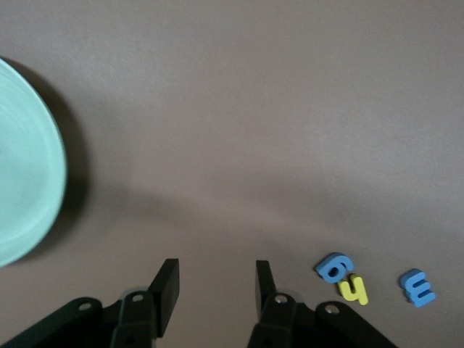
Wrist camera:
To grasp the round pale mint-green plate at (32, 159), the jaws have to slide left.
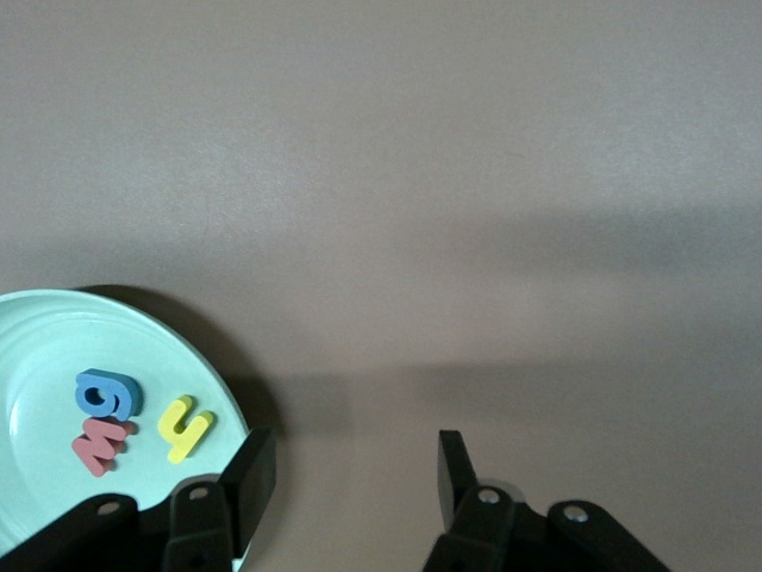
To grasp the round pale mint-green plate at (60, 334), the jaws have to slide left.
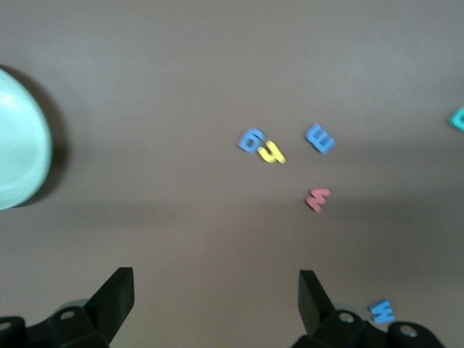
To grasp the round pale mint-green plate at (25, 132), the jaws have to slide left.
